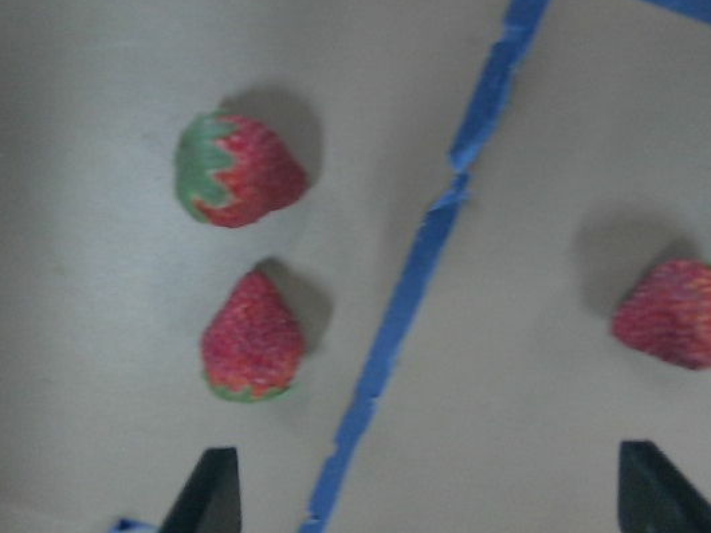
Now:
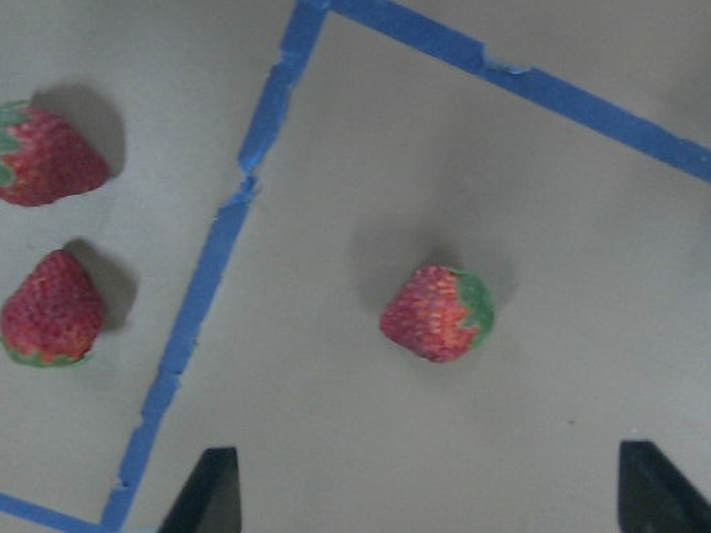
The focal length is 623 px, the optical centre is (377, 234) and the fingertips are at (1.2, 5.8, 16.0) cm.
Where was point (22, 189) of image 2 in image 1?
[236, 210]
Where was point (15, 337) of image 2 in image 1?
[223, 372]
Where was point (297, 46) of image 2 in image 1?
[522, 18]
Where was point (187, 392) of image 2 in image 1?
[384, 416]
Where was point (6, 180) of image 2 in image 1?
[220, 201]
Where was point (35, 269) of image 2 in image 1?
[233, 294]
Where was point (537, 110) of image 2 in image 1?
out of view
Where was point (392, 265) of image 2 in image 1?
[623, 261]
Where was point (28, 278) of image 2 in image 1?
[228, 305]
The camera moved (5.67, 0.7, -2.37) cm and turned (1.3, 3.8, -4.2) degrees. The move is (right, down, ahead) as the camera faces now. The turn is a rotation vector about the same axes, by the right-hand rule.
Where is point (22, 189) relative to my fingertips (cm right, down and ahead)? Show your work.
In image 1: (236, 210)
Lens distortion: small
Without the rotation = (236, 210) rotated by (-1.3, -3.8, 4.2) degrees = (194, 212)
Parallax in x = 194 − 22 = 172 px
Pixels from centre = 194 − 377 = -183 px
Depth = (focal length × move right − pixels from centre × move ahead) / parallax = (623 × 5.67 − (-183) × (-2.37)) / 172 = (3532.41 − 433.71) / 172 = 3098.7 / 172 = 18.0 cm
Right of the camera = (x − centre x) × depth / focal length = (22 − 377) × 18.0 / 623 = -10.3 cm
Down from the camera = (y − centre y) × depth / focal length = (189 − 234) × 18.0 / 623 = -1.3 cm
From the fingertips = (right, down, depth) − fingertips = (-10.3, -1.3, 18.0) − (1.2, 5.8, 16.0) = (-11.5, -7.1, 2.0) cm
Between the fingers? no
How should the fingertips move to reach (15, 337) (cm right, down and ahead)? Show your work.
In image 1: (223, 372)
Lens distortion: small
Without the rotation = (223, 372) rotated by (-1.3, -3.8, 4.2) degrees = (167, 376)
Parallax in x = 167 − 15 = 152 px
Pixels from centre = 167 − 377 = -210 px
Depth = (focal length × move right − pixels from centre × move ahead) / parallax = (623 × 5.67 − (-210) × (-2.37)) / 152 = (3532.41 − 497.7) / 152 = 3034.71 / 152 = 20.0 cm
Right of the camera = (x − centre x) × depth / focal length = (15 − 377) × 20.0 / 623 = -11.6 cm
Down from the camera = (y − centre y) × depth / focal length = (337 − 234) × 20.0 / 623 = 3.3 cm
From the fingertips = (right, down, depth) − fingertips = (-11.6, 3.3, 20.0) − (1.2, 5.8, 16.0) = (-12.8, -2.5, 4.0) cm
Between the fingers? no
